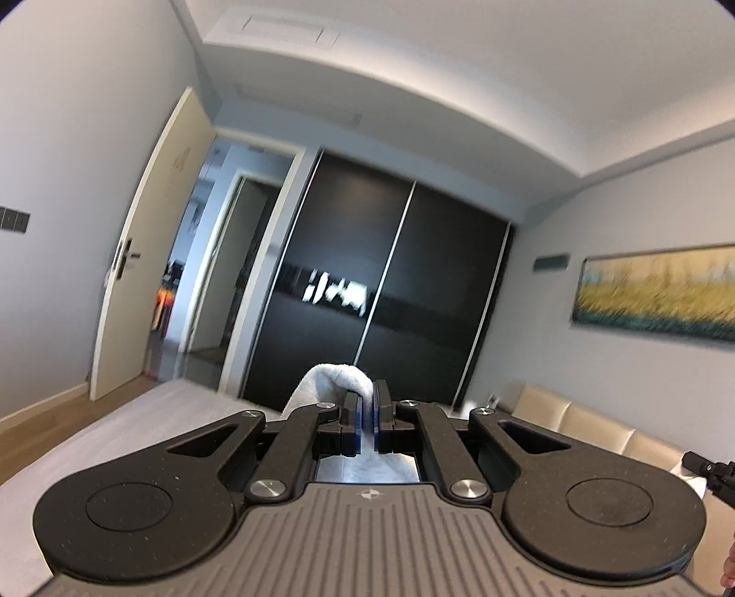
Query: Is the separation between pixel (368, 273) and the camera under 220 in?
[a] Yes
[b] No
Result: a
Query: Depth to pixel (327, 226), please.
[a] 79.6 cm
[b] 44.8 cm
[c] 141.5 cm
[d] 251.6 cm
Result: d
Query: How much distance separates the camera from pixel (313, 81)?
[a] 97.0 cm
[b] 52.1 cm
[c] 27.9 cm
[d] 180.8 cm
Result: d
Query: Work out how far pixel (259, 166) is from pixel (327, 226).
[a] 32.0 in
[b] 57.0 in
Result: b
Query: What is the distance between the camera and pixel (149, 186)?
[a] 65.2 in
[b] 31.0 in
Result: a
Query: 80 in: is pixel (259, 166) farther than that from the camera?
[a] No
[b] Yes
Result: b
